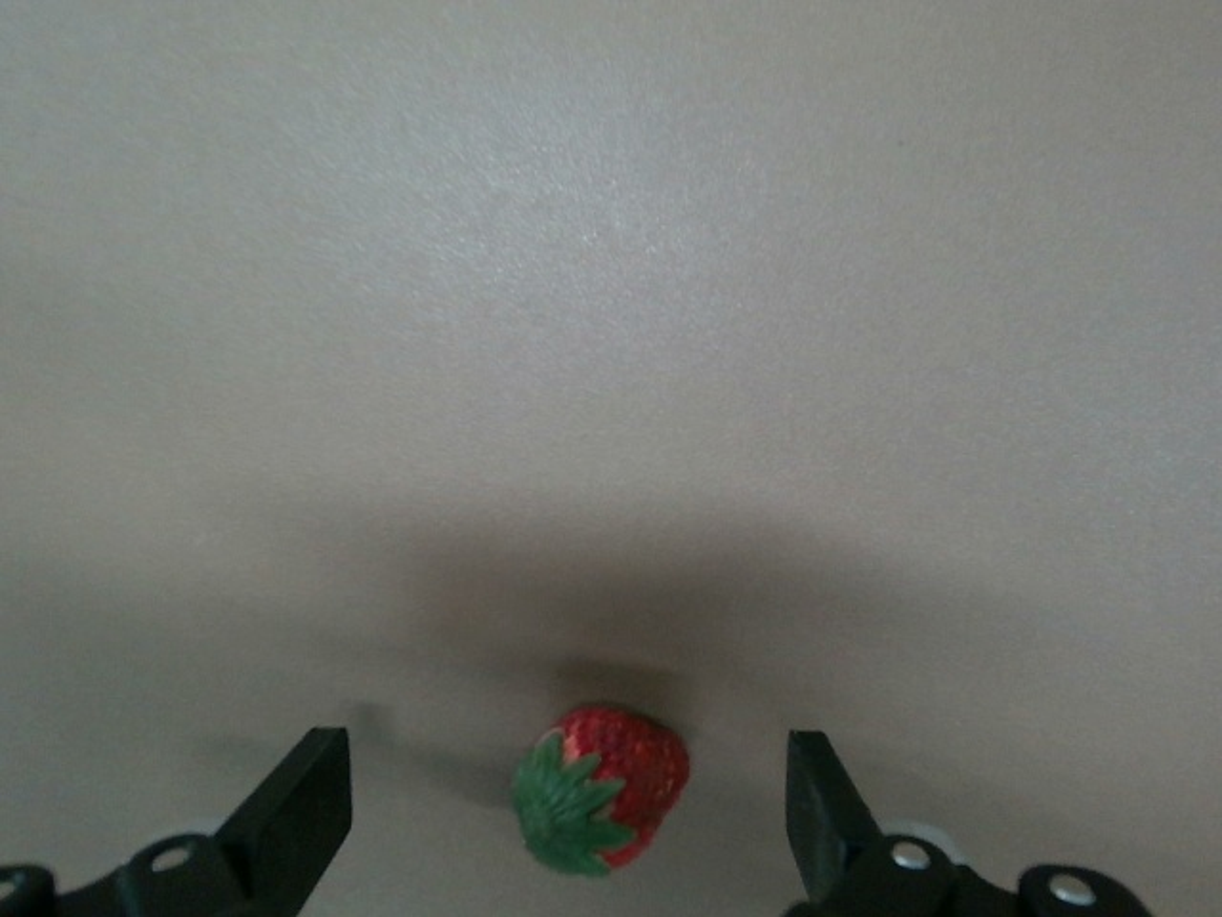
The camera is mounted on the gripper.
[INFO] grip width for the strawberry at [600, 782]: 1.2 inches.
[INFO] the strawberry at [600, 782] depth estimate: 5.9 inches.
